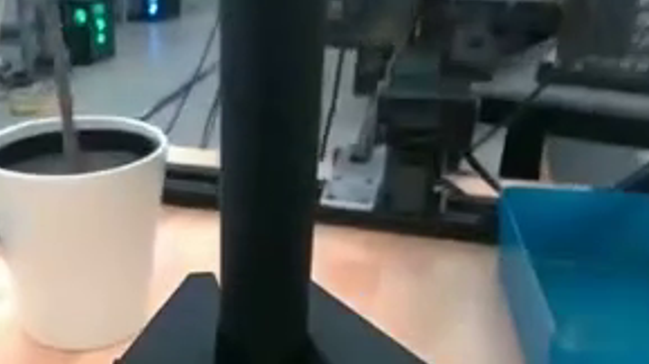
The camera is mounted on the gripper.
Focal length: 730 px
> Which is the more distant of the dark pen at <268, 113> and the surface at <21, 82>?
The surface at <21, 82>.
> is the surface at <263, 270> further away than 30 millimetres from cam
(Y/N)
Y.
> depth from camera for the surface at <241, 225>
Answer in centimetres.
8 centimetres.
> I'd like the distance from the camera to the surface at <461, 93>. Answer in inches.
26 inches.
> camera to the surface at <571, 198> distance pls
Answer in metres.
0.64 metres.
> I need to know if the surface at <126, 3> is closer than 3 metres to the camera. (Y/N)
N.
